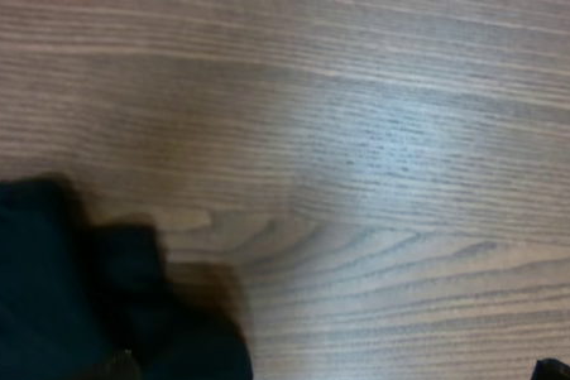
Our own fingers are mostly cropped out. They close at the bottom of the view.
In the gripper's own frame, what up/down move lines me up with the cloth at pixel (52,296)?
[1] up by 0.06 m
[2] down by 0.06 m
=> [2]
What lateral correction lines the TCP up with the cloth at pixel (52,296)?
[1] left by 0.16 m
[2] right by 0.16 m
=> [1]
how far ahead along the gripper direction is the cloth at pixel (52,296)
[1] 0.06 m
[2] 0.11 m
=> [2]
